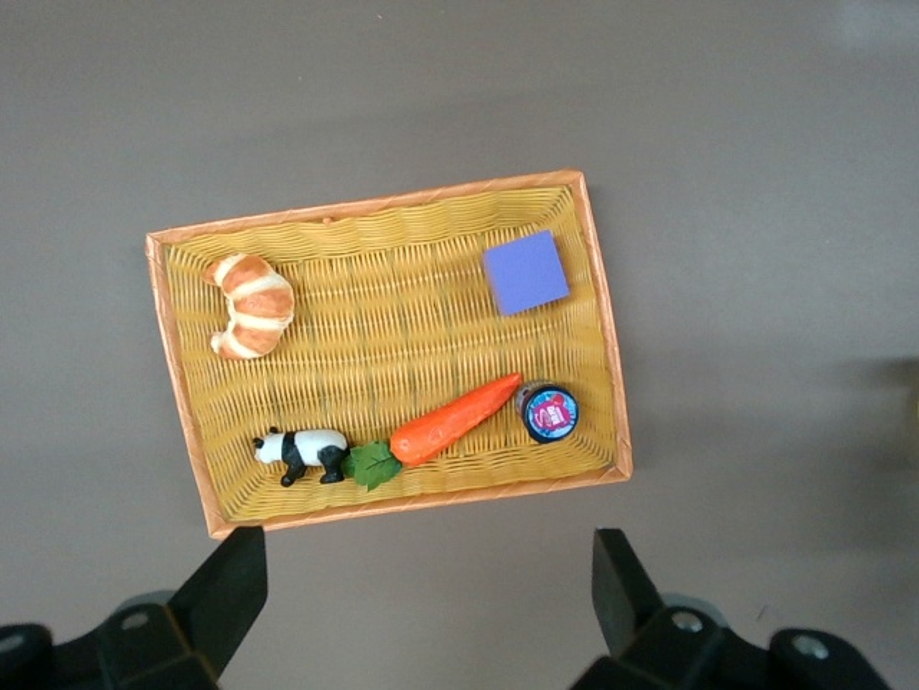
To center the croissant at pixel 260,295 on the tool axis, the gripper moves 175 millimetres left and 83 millimetres up.
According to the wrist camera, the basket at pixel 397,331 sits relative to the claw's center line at 47 millimetres up.
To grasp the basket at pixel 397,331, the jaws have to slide left.
